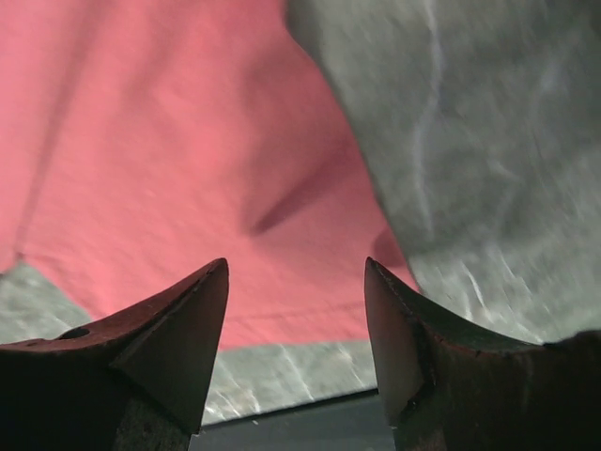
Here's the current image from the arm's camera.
Prompt: Is distance camera to point (442, 156) smaller than 6 centimeters? Return a boolean.
Response: False

Prompt: Which sits in front relative to the camera, point (322, 163) or point (181, 329)?
Response: I'd say point (181, 329).

Prompt: how far past point (191, 334) is point (55, 159), depth-wise
Response: Something like 6.2 centimeters.

Prompt: Distance between point (181, 329) and point (428, 157) please
Response: Close to 9.3 centimeters.

